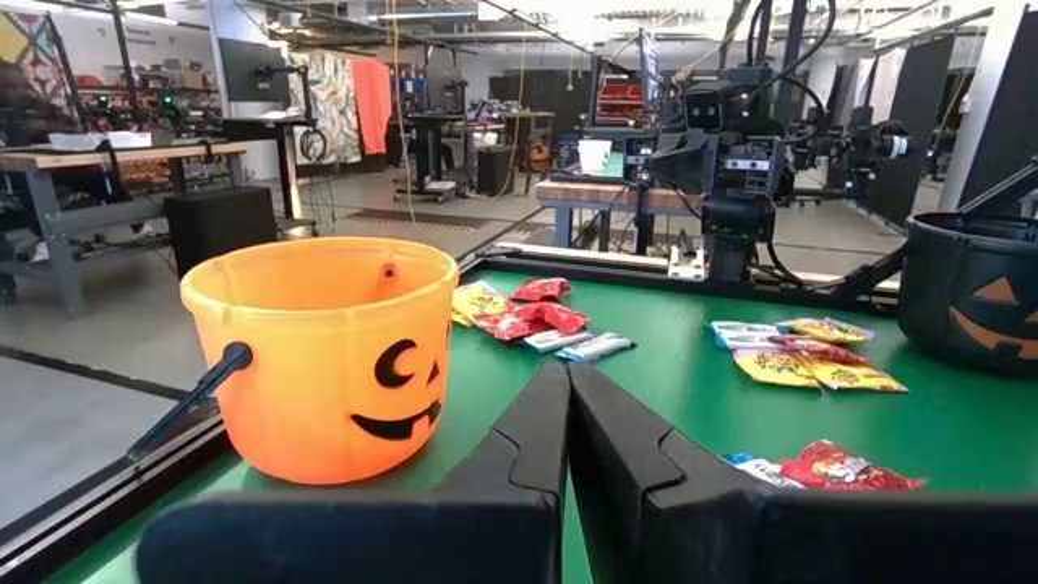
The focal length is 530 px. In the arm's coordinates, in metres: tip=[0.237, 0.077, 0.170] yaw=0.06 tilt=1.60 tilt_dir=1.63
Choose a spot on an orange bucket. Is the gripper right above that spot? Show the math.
Orange bucket: at (325, 357)
Where the gripper would land: below the image
Offset right in the image ≈ -0.119 m
Offset up in the image ≈ 0.165 m
Image right, in the arm's axes = (cos(yaw), sin(yaw)) = (cos(0.06), sin(0.06)) = (0.998, 0.060)
Image up, in the arm's axes = (-sin(yaw), cos(yaw)) = (-0.060, 0.998)
Move = offset right × image right + offset up × image up = -0.119 × (0.998, 0.060) + 0.165 × (-0.060, 0.998) = (-0.129, 0.158) m
Goal = tip + move = (0.237, 0.077) + (-0.129, 0.158) = (0.108, 0.235) m
Length of the move = √((-0.129)² + 0.158²) = 0.204 m
Lined up (within 0.02 m)? 0.204 ≥ 0.02, so no
